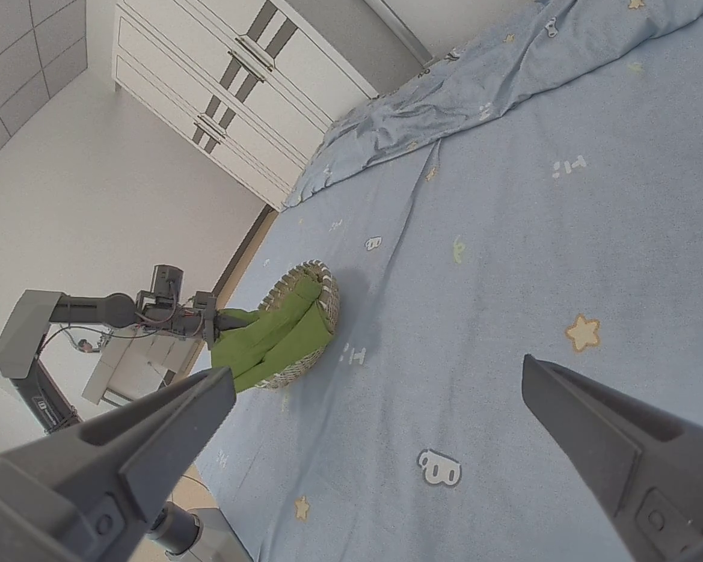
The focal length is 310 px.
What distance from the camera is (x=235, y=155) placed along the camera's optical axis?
2.103 meters

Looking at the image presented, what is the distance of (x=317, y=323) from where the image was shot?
0.501m

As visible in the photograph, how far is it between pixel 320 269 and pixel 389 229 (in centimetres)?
16.2

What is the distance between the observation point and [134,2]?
3.527 ft

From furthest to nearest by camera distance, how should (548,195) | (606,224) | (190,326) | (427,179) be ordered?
(427,179), (190,326), (548,195), (606,224)

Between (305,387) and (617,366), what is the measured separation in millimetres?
472

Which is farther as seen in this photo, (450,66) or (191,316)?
(450,66)

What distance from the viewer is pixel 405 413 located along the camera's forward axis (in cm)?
37.9

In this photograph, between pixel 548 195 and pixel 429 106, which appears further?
pixel 429 106

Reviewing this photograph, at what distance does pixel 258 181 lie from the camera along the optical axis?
7.522 ft

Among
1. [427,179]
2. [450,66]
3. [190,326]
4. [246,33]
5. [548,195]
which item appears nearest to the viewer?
[548,195]

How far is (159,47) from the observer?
4.439ft

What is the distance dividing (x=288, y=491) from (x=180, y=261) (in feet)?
11.125

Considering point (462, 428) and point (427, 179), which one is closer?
point (462, 428)

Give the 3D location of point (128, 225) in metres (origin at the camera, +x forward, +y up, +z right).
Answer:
(2.953, 0.507, -2.424)

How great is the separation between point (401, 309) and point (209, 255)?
11.459 feet

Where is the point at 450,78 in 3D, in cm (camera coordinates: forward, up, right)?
(67.4, 51.8, 25.9)

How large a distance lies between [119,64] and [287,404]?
2511mm

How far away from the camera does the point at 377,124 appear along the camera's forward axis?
87.1 centimetres

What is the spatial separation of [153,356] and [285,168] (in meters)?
2.350

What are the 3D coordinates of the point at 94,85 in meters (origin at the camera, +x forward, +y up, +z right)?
(2.571, 2.103, -3.090)

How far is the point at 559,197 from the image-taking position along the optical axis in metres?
0.348

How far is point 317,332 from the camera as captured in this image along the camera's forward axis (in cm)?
49.4
